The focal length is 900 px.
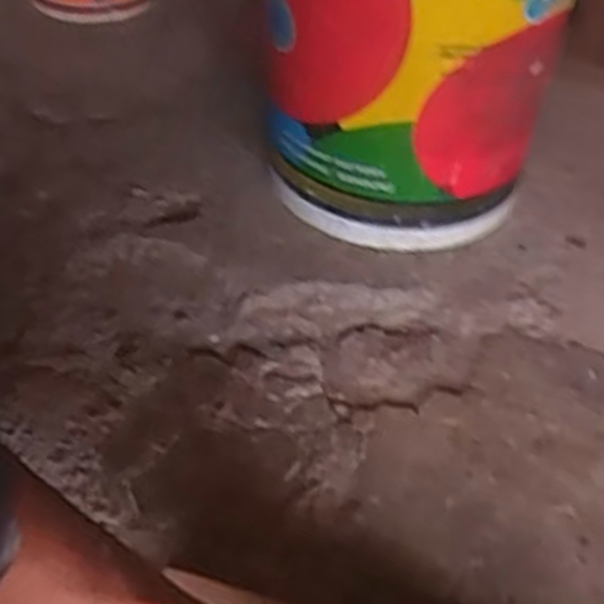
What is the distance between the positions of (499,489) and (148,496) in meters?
0.252

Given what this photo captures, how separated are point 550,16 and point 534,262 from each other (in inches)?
9.73

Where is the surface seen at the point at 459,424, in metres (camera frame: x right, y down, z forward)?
(0.124, 0.096, 0.708)

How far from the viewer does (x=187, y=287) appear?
828mm

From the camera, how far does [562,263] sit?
859mm

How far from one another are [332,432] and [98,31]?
663 mm

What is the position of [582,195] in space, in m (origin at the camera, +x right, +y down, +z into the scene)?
(0.299, -0.113, 0.929)

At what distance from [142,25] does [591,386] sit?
697mm

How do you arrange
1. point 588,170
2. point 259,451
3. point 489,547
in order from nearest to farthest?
point 489,547, point 259,451, point 588,170

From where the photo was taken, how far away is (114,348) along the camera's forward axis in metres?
0.753

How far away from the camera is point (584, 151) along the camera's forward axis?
97.7 centimetres

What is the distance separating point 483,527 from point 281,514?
0.467 feet

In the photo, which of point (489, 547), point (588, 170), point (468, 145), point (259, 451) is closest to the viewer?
point (489, 547)

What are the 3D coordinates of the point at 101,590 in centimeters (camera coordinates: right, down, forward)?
(-9.0, 13.0, 43.7)

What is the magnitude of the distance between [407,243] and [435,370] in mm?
148

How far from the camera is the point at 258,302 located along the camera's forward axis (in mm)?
794

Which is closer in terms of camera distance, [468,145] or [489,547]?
[489,547]

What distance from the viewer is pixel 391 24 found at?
0.688 m

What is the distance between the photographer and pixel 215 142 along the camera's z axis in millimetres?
985

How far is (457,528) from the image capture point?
640 millimetres

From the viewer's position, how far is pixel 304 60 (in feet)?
2.446

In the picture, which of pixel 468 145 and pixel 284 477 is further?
pixel 468 145
